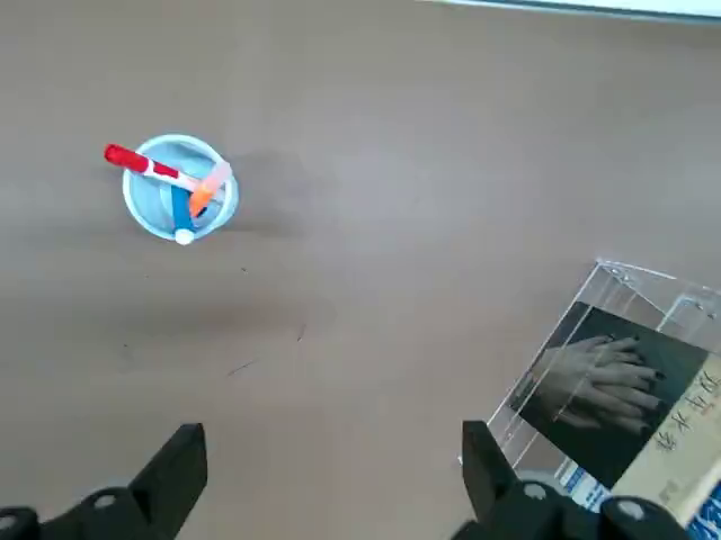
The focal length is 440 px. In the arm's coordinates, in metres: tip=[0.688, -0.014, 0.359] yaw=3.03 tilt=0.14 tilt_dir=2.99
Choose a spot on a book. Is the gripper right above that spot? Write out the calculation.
Book: pixel (610, 385)
Going straight down, the gripper lands at: (312, 282)
Gap right in the image ~ 0.313 m
Gap up in the image ~ -0.107 m
Image right, in the arm's axes = (cos(yaw), sin(yaw)) = (cos(3.03), sin(3.03)) = (-0.994, 0.111)
Image up, in the arm's axes = (-sin(yaw), cos(yaw)) = (-0.111, -0.994)
Move = gap right * image right + gap up * image up = 0.313 * (-0.994, 0.111) + (-0.107) * (-0.111, -0.994) = (-0.299, 0.141) m
Target = tip + move = (0.688, -0.014) + (-0.299, 0.141) = (0.389, 0.127) m
Distance to move = sqrt((-0.299)**2 + 0.141**2) = 0.331 m
Lined up (within 0.02 m)? 0.331 >= 0.02, so no
